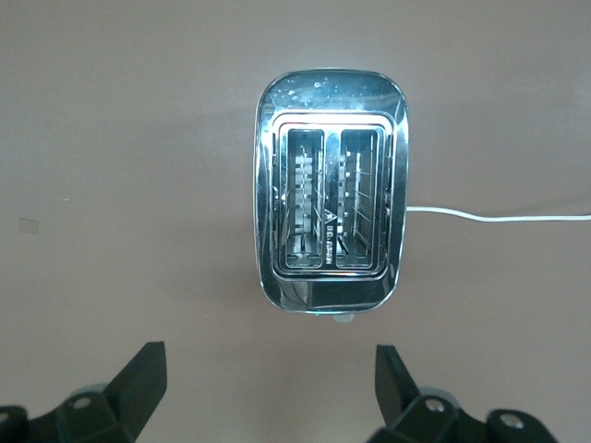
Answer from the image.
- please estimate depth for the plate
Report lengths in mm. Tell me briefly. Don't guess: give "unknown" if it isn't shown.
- unknown
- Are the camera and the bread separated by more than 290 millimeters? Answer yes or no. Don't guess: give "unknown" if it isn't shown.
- unknown
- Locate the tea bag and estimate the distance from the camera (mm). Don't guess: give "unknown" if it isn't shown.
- unknown
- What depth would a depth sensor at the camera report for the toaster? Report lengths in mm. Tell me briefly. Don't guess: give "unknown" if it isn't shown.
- Relative to the camera, the toaster sits at a depth of 363 millimeters.
